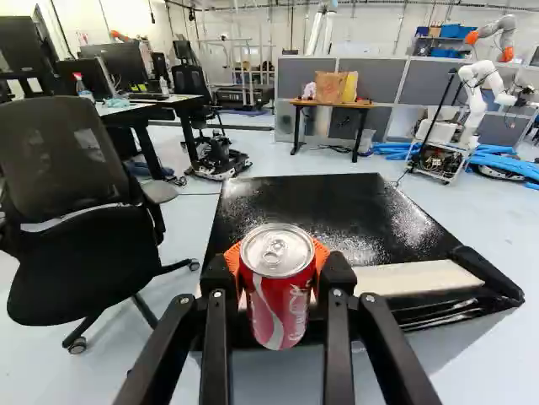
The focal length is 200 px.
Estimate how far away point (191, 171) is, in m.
2.349
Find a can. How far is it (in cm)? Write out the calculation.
Location: (278, 266)
Edges: (245, 286), (310, 286)
Size in pixels = 310 − 245 = 65 px
True size ≈ 4.4 cm
Distance from the camera = focal length × true size / size in pixels = 200 × 4.4 / 65 = 13.5 cm
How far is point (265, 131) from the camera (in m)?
4.030
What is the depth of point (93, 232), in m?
0.831
